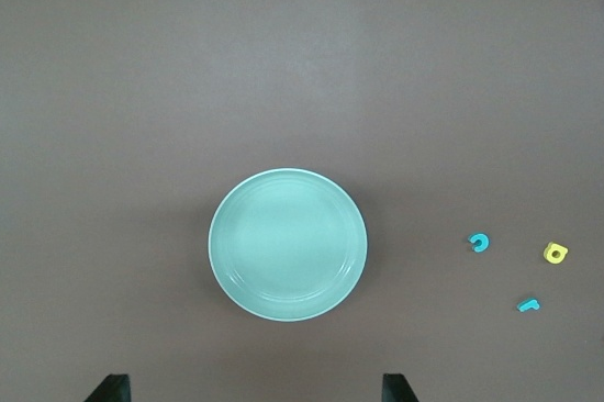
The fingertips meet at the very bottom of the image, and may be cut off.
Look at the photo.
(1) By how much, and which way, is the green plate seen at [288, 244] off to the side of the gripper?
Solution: Around 14 mm to the right.
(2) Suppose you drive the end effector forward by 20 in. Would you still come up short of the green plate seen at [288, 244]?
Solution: no
